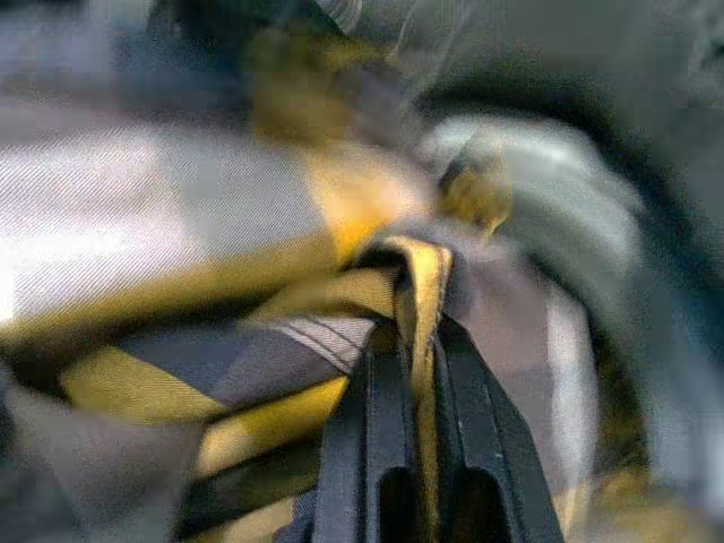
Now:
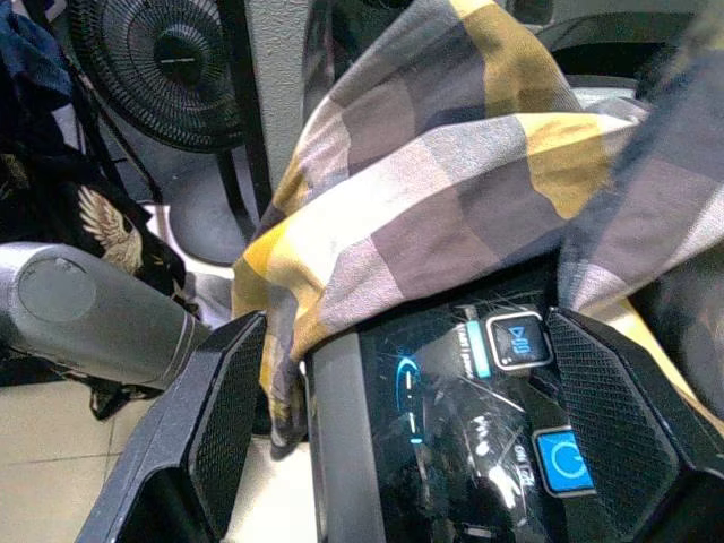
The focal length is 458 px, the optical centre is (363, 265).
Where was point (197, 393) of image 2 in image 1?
on the gripper
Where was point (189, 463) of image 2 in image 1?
on the gripper
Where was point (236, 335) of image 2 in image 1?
on the gripper
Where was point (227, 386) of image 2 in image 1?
on the gripper
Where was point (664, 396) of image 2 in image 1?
on the gripper
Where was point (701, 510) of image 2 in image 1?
on the gripper
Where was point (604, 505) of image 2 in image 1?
on the gripper
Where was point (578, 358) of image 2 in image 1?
on the gripper
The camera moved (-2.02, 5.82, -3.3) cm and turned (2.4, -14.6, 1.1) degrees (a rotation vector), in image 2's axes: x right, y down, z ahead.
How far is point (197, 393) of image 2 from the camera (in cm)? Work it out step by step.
In image 1: it moves with the camera, so can't triangulate
Depth ~ 7.9 cm
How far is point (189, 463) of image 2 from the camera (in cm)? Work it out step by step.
In image 1: it moves with the camera, so can't triangulate
Depth ~ 6.8 cm
